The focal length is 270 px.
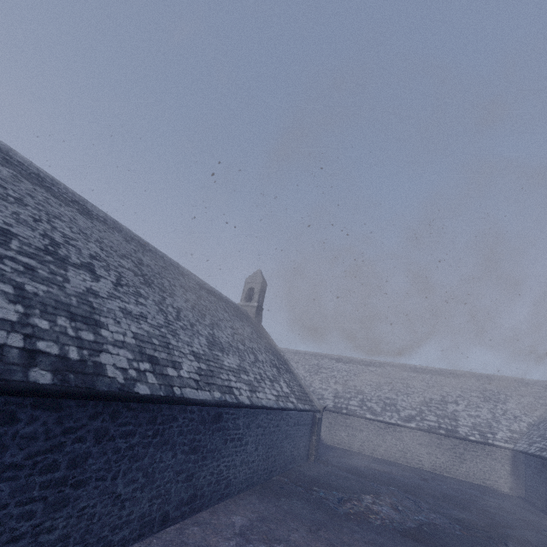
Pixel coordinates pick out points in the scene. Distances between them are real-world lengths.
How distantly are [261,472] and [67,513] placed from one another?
8.21 metres

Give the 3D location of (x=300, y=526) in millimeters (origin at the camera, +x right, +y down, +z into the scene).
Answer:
(794, 7470, 8062)

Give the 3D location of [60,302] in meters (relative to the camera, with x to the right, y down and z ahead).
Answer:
(-4.46, 0.60, 5.73)

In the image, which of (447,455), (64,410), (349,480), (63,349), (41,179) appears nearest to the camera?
(64,410)

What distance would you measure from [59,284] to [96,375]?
8.04ft

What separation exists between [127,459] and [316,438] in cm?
1468

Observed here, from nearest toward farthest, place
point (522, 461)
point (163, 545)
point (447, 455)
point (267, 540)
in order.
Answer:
point (163, 545), point (267, 540), point (522, 461), point (447, 455)

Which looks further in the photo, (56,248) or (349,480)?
(349,480)

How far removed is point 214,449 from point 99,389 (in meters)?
4.91

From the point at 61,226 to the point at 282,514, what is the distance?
11266mm

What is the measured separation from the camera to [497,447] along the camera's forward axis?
68.5 ft

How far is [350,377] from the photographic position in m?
30.4

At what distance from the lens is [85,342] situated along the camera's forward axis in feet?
18.1

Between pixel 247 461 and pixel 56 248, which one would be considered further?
pixel 247 461

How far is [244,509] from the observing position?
27.7 feet

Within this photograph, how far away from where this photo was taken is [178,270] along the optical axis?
15125mm

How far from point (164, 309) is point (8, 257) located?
15.4 ft

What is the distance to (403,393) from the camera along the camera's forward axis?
2719 cm

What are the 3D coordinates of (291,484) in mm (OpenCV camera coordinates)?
(754, 9063, 11766)

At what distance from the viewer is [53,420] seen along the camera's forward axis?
4.44 meters

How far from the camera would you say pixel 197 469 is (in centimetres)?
760

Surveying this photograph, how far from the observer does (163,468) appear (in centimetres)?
652

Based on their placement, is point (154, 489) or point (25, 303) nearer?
point (25, 303)
